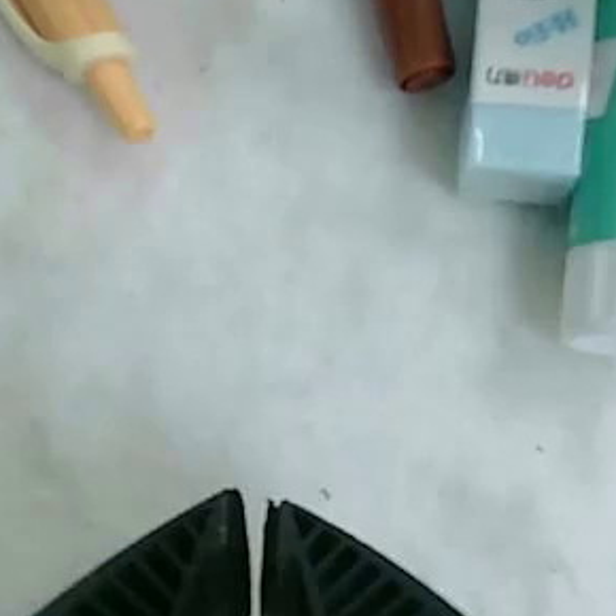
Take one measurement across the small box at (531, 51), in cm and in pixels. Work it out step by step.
True span ≈ 1.5 cm
Opposite edges: (473, 46), (594, 58)
Span in the image = sqrt((594 - 473)^2 + (58 - 46)^2) = 122 px
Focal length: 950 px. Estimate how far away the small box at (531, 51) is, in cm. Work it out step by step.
Depth = focal length * true span / span in the image = 950 * 1.5 / 122 = 11.7 cm
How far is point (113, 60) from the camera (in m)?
0.13
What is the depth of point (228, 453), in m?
0.13
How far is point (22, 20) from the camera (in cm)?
13.2
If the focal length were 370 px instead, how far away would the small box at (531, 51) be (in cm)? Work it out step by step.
Depth = focal length * true span / span in the image = 370 * 1.5 / 122 = 4.5 cm
